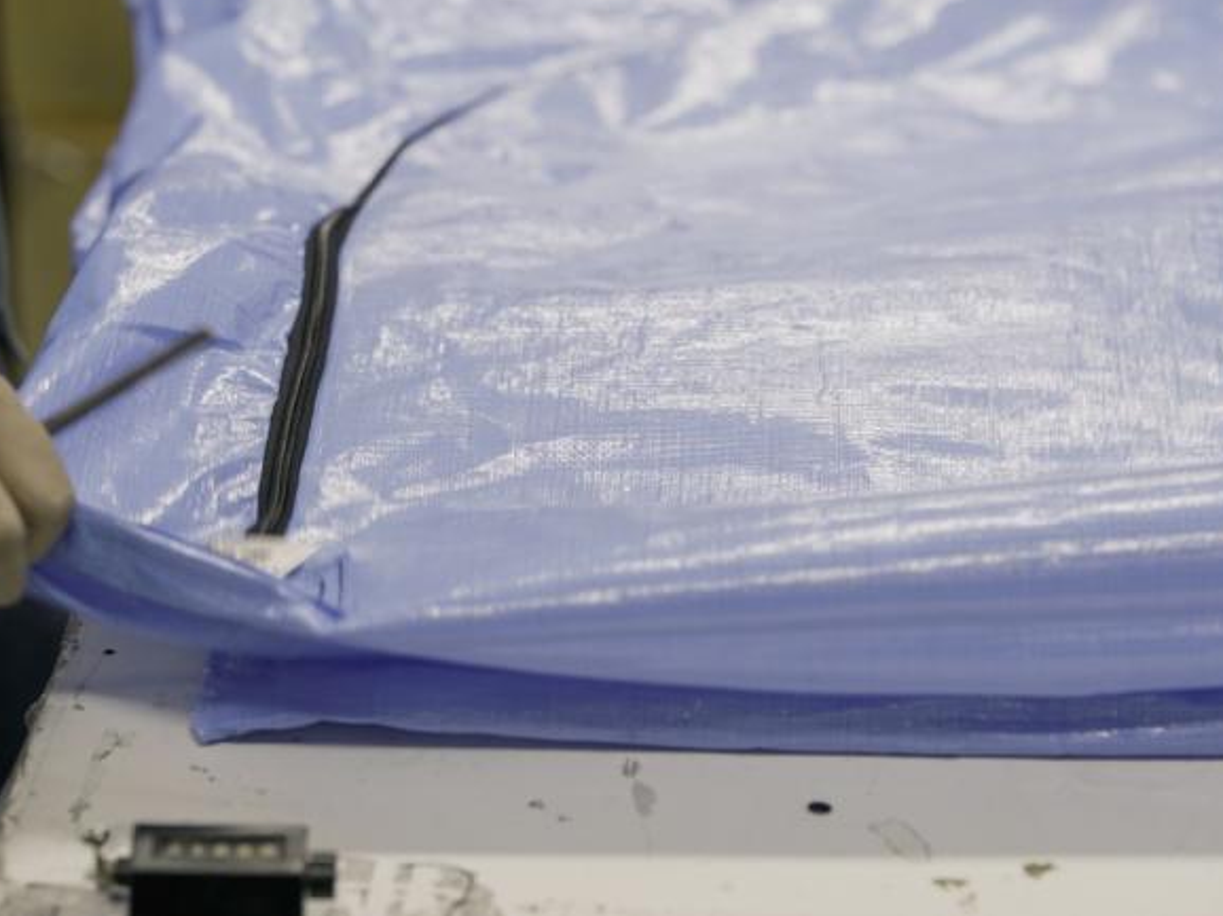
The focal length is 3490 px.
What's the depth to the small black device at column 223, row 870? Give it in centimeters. 109.7 cm
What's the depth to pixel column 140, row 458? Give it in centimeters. 123.9 cm
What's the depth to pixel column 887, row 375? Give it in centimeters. 127.1 cm
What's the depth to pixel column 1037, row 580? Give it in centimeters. 116.6 cm
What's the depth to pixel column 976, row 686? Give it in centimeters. 118.3 cm
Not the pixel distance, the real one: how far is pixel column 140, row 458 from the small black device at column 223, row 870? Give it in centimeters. 19.1 cm
